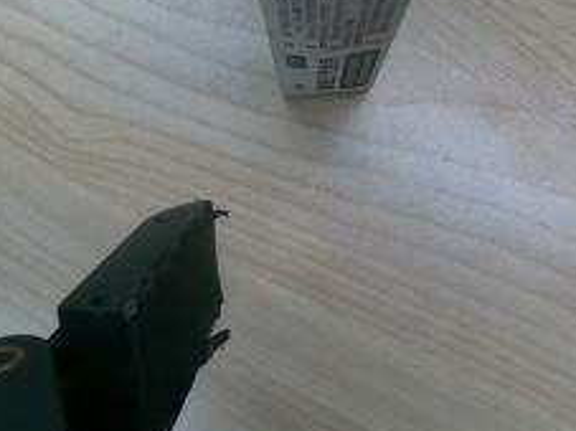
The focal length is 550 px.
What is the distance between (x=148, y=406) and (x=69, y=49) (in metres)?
0.131

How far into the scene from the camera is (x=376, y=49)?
12.5cm

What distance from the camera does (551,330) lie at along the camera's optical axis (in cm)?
16.9

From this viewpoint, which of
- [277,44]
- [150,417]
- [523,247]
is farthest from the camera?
[523,247]

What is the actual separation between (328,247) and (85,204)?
7.3 centimetres

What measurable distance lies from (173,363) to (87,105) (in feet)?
0.368

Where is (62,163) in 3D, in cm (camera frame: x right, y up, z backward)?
(-6.6, 1.5, -17.2)

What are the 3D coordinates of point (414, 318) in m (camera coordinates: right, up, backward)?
(0.040, -0.032, -0.170)

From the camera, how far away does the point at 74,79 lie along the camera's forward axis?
0.172m

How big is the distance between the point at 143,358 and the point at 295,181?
0.341ft

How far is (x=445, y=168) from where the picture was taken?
0.170 metres

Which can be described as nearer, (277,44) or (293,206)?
(277,44)

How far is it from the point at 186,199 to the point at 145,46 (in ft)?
0.155

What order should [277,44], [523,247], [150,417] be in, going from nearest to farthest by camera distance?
[150,417], [277,44], [523,247]

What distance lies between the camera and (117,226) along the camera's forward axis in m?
0.172

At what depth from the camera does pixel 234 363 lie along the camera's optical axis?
172mm

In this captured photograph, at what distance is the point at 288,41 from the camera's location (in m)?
0.117

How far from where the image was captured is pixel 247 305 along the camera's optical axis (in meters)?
0.171

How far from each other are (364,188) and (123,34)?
86 millimetres

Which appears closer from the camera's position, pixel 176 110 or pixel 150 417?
pixel 150 417

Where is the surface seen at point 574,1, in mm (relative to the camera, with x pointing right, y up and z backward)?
(94, 71, -169)

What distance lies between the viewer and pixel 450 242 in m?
0.170

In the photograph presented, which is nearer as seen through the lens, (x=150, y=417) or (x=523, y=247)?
(x=150, y=417)
